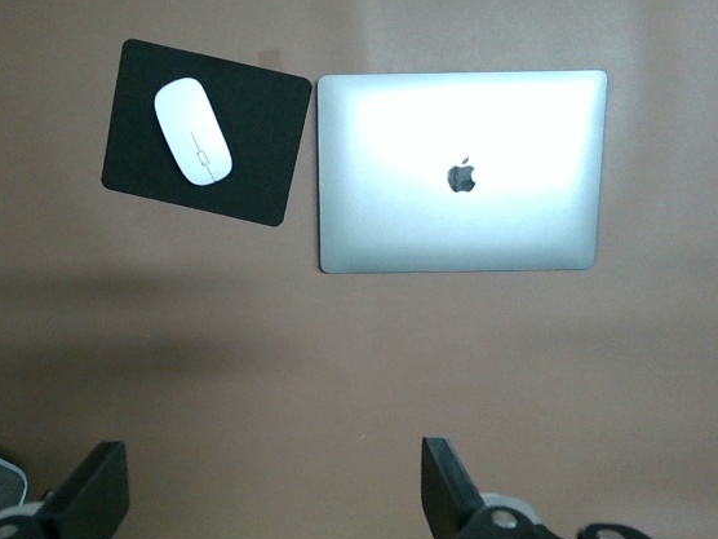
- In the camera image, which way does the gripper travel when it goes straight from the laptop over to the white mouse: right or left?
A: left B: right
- A
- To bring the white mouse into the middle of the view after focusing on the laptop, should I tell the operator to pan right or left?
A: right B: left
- B
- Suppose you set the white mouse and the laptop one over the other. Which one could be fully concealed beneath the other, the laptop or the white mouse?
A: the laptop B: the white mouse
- B
